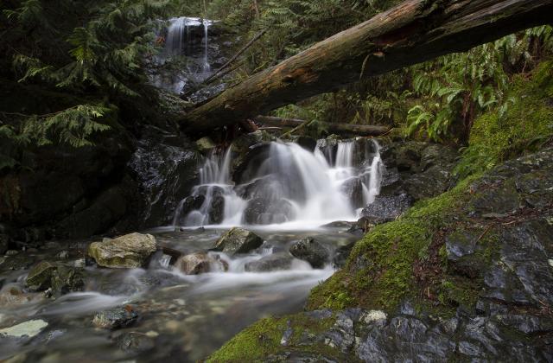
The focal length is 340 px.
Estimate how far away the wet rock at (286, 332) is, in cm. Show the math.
Edges: (290, 320), (282, 345)
Real size ≈ 15.9 cm
Size in pixels = sqrt((290 - 282)^2 + (345 - 320)^2) = 26 px
Distance from the camera = focal length * real size / size in pixels = 340 * 15.9 / 26 = 207.9 cm
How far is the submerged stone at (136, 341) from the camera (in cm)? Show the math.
Edges: (116, 341), (154, 342)
Real size ≈ 34.1 cm
Size in pixels = sqrt((154 - 116)^2 + (342 - 341)^2) = 38 px
Distance from the camera = focal length * real size / size in pixels = 340 * 34.1 / 38 = 305.1 cm
